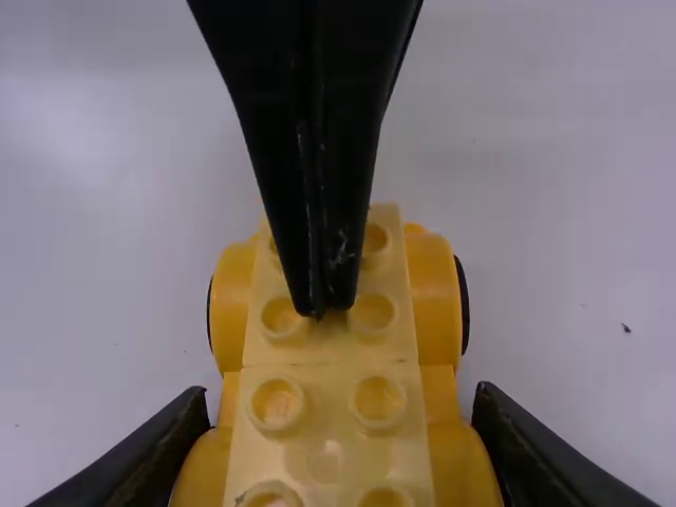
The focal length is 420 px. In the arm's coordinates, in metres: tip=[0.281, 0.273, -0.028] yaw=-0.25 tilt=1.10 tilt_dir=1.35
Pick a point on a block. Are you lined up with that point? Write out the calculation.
Block: at (332, 435)
Spot straight below the gripper: (342, 410)
Error right in the picture ≈ 0.000 m
Error up in the picture ≈ -0.012 m
Picture right, in the arm's axes = (cos(yaw), sin(yaw)) = (cos(-0.25), sin(-0.25)) = (0.969, -0.247)
Picture up, in the arm's axes = (-sin(yaw), cos(yaw)) = (0.247, 0.969)
Move = error right · picture right + error up · picture up = 0.000 · (0.969, -0.247) + (-0.012) · (0.247, 0.969) = (-0.003, -0.012) m
Target = tip + move = (0.281, 0.273) + (-0.003, -0.012) = (0.278, 0.261) m
Distance to move = √((-0.003)² + (-0.012)²) = 0.012 m
Lined up (within 0.02 m)? 0.012 < 0.02, so yes
